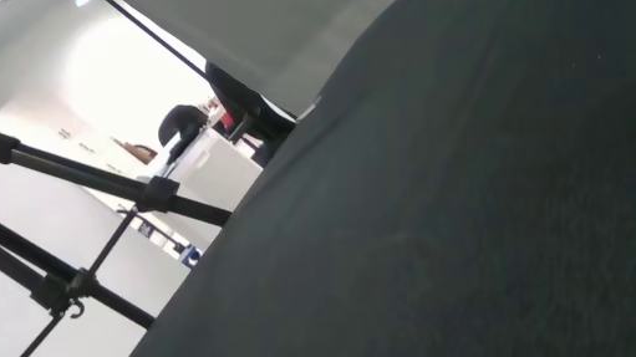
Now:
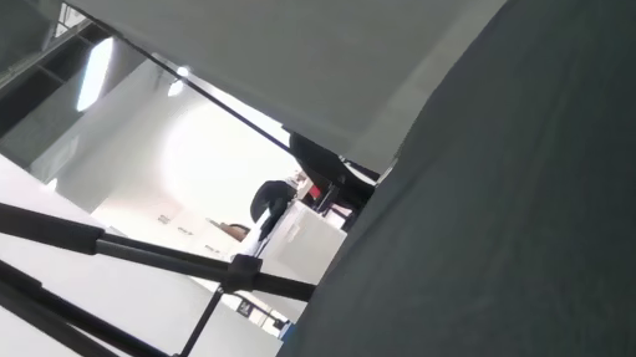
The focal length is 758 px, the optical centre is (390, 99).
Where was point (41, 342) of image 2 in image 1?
out of view
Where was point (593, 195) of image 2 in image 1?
[504, 154]
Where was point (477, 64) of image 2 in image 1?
[406, 15]
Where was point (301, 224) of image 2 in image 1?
[212, 151]
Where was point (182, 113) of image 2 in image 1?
[90, 24]
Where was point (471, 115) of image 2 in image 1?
[397, 65]
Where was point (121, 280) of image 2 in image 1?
[20, 191]
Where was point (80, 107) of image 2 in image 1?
out of view
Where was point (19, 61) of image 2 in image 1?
out of view
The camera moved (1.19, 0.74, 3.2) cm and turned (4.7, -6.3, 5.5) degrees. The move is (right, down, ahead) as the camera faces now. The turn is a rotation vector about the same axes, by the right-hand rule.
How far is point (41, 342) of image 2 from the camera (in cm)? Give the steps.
Same point in image 1: out of view, so can't triangulate
Estimated depth ~ 219.1 cm
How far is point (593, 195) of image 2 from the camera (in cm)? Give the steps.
Same point in image 1: (504, 154)
Lens distortion: small
With the camera's turn undone = (504, 154) rotated by (-4.7, 6.3, -5.5) degrees = (600, 203)
Shift in y = 203 - 195 = 8 px, too small to triangulate
Estimated depth ~ 24.3 cm
